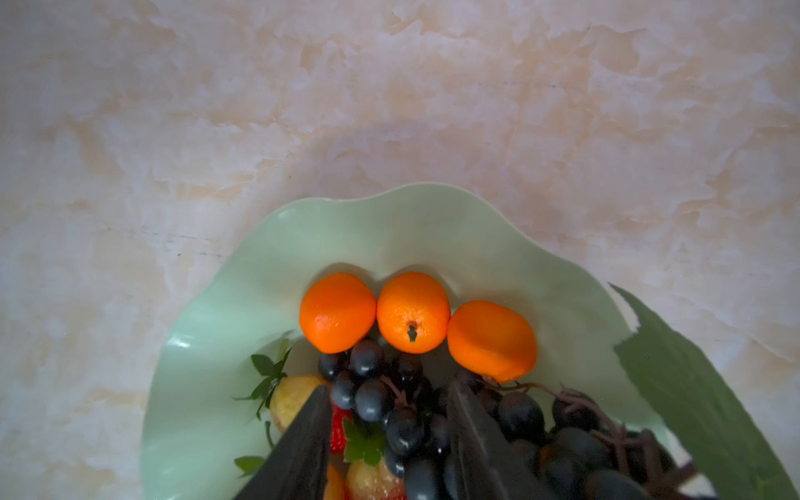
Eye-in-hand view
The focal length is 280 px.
### How far forward must the end effector still travel before its fingertips draw even with the fruit bowl located at (389, 208)?
(A) 0.5 inches
(B) 2.3 inches
(C) 0.8 inches
(D) 1.4 inches
(B) 2.3 inches

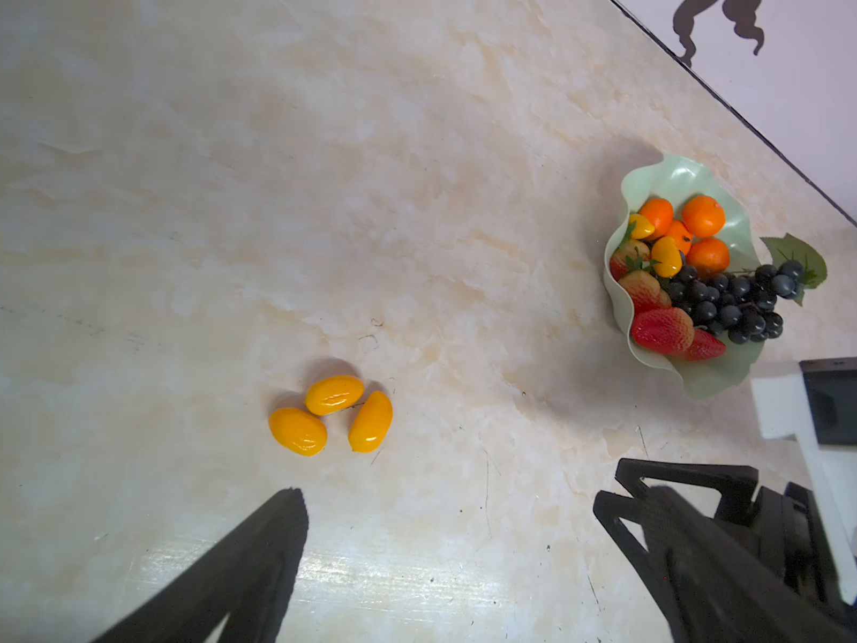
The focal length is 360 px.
### How far forward must the end effector still travel before its fingertips draw even with the pale green fruit bowl located at (675, 177)?
(A) 8.6 inches
(B) 13.0 inches
(C) 5.7 inches
(B) 13.0 inches

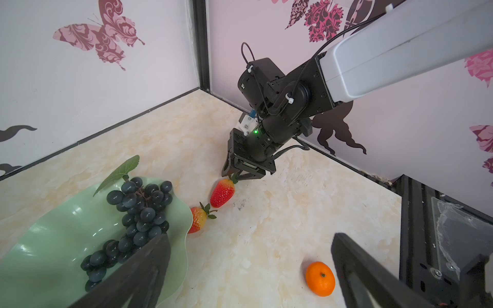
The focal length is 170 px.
### How far forward must the end effector still travel before its fingertips draw even with the green leaf located at (120, 171)?
(A) 3.5 inches
(B) 11.8 inches
(C) 6.4 inches
(C) 6.4 inches

